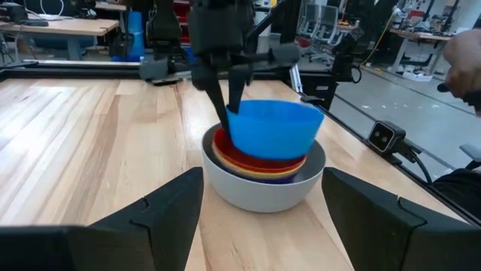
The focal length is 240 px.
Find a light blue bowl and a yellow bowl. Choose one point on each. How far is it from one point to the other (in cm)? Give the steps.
Light blue bowl: pixel (272, 128), depth ≈ 23.9 cm
Yellow bowl: pixel (259, 174), depth ≈ 25.7 cm
Difference in the image plane ≈ 4.9 cm
Depth difference = 25.7 - 23.9 = 1.8 cm
Total distance = √(difference in the image plane² + depth difference²) = √(4.9² + 1.8²) = 5.2 cm
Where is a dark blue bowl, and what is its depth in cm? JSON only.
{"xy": [282, 180], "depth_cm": 26.5}
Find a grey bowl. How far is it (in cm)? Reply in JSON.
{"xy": [263, 189], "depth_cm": 25.3}
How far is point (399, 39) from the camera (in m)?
4.35
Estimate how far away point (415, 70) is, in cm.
442.1
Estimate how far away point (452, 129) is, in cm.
274.5
